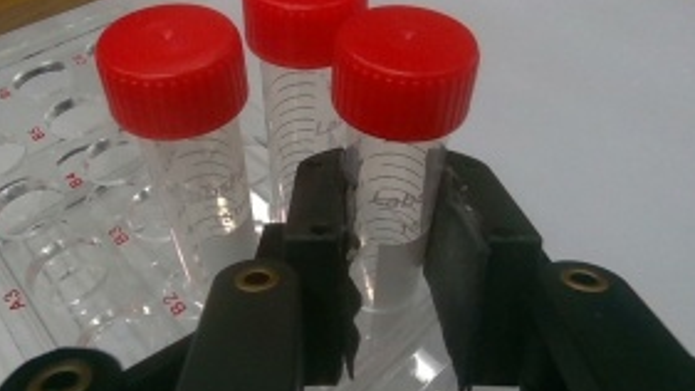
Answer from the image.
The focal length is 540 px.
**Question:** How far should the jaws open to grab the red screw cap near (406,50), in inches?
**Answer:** about 0.6 in

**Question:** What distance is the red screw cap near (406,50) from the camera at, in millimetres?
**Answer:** about 62 mm

